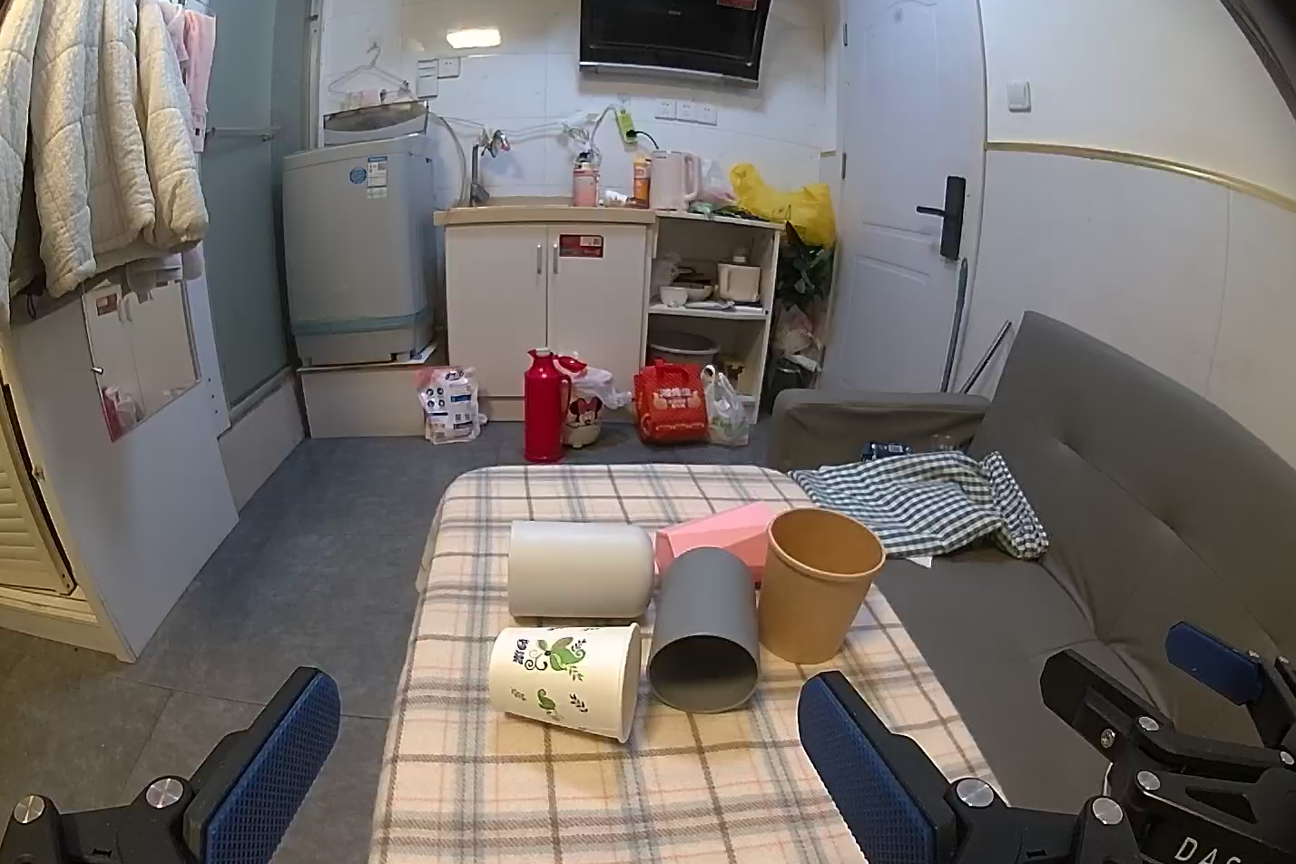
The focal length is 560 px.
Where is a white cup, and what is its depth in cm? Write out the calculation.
Pixel: (575, 678)
Endpoints: (564, 627), (564, 726)
Apparent span = 726 - 627 = 99 px
True span: about 5.8 cm
Depth = focal length * true span / apparent span = 560 * 5.8 / 99 = 32.8 cm
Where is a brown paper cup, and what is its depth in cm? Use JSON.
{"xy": [807, 580], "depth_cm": 34.1}
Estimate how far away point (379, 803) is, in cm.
28.0
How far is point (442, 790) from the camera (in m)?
0.291
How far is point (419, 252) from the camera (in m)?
1.771
